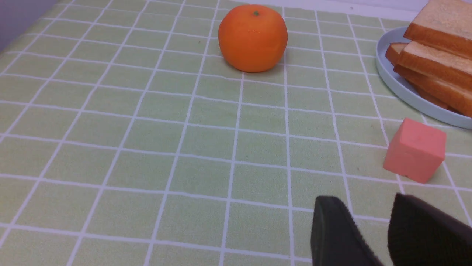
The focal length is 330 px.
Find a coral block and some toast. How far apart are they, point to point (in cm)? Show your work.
Coral block: pixel (415, 156), depth ≈ 27.4 cm
Toast: pixel (440, 28), depth ≈ 34.6 cm
Difference in the image plane ≈ 14.4 cm
Depth difference = 34.6 − 27.4 = 7.2 cm
Total distance = √(difference in the image plane² + depth difference²) = √(14.4² + 7.2²) = 16.1 cm
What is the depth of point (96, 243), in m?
0.226
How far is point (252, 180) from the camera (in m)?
0.274
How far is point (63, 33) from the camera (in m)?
0.395
